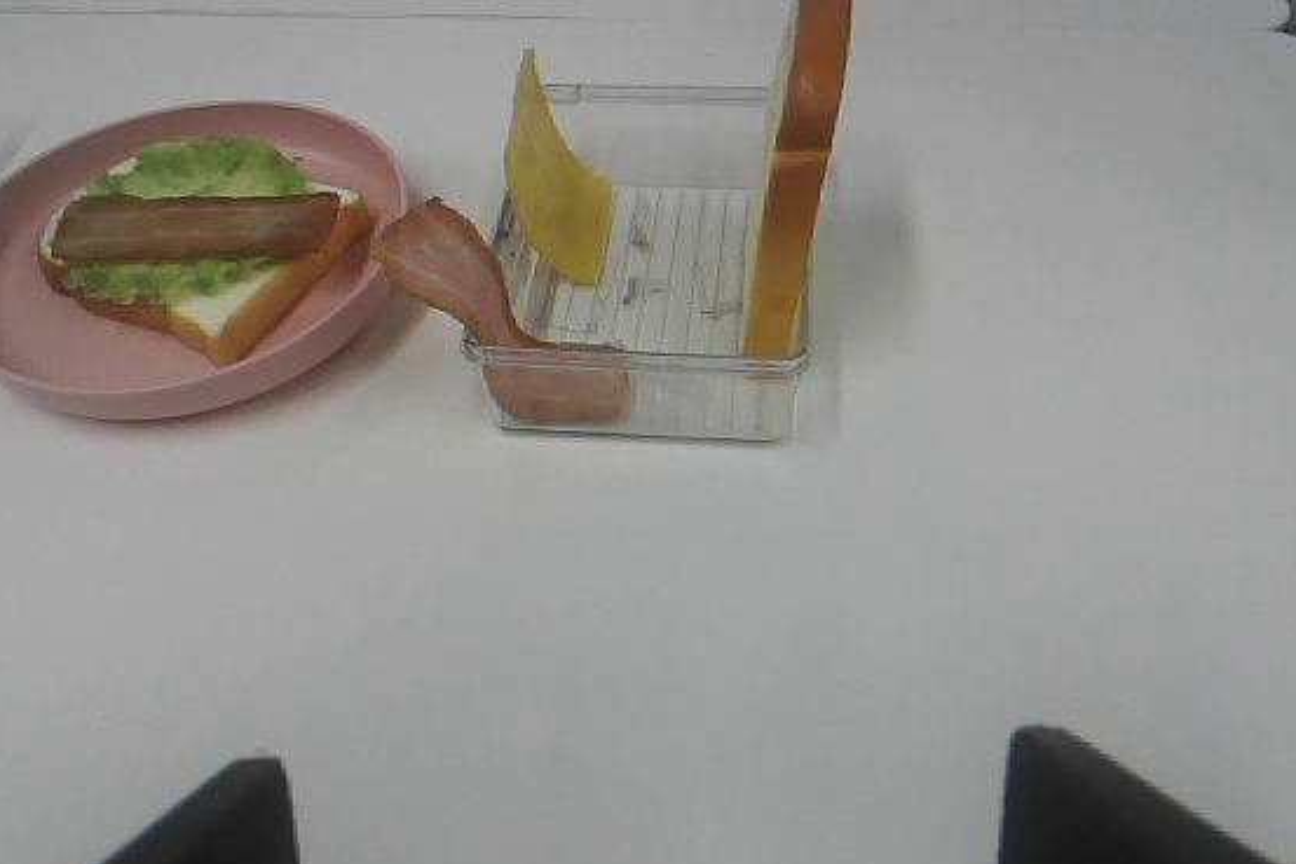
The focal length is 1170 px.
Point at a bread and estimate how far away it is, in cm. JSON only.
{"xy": [814, 48], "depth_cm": 40.1}
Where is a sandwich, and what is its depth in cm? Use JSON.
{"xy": [200, 235], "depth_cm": 51.9}
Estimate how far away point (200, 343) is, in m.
0.499
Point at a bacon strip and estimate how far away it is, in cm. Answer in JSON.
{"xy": [101, 228], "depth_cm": 52.6}
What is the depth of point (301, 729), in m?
0.394
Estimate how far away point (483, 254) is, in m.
0.457
